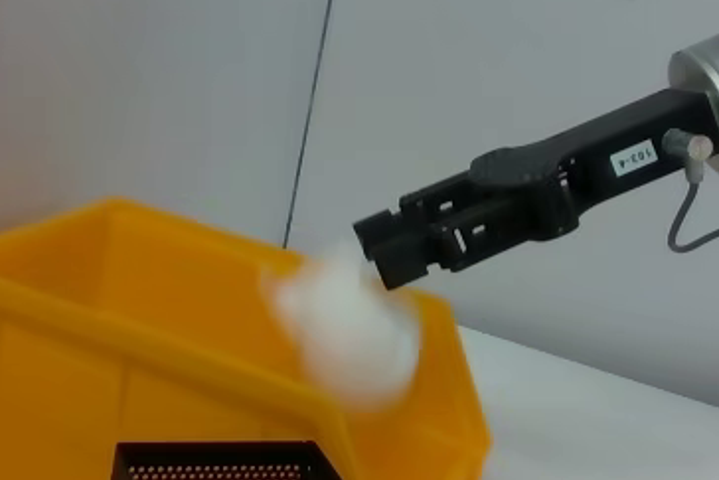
How wide should I open the fingers to get around the paper ball?
[A] 0.05 m
[B] 0.13 m
[C] 0.08 m
[D] 0.04 m
A
